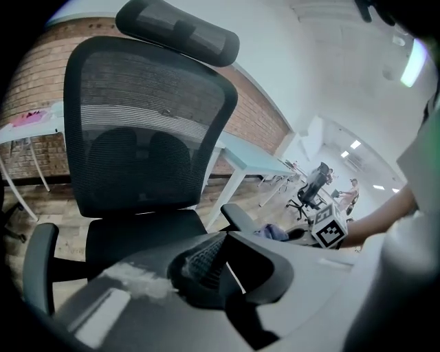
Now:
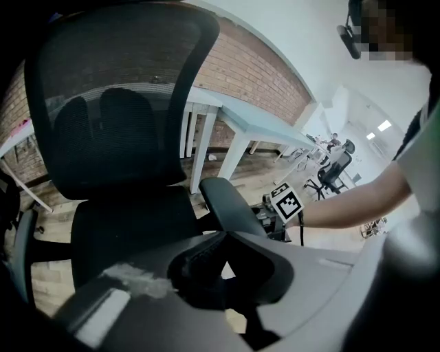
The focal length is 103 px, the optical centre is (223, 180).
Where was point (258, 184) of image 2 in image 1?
[246, 207]
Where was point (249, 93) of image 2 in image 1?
[239, 128]
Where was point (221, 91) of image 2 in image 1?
hidden
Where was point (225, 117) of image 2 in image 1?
[226, 155]
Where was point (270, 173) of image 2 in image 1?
[255, 196]
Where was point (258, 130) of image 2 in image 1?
[253, 168]
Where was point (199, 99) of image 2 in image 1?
hidden
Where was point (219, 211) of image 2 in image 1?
[238, 225]
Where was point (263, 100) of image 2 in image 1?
[249, 134]
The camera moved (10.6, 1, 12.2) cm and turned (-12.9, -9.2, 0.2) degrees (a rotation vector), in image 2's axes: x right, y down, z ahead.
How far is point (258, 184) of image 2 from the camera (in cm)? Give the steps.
In image 1: (246, 207)
Lens distortion: small
With the camera's turn undone = (246, 207) rotated by (12.9, 9.2, -0.2) degrees = (263, 184)
Disparity in x = 263 - 258 = 5 px, too small to triangulate
Depth ≈ 132.7 cm
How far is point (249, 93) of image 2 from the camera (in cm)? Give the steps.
In image 1: (239, 128)
Lens distortion: too large to triangulate
Depth ≈ 93.1 cm
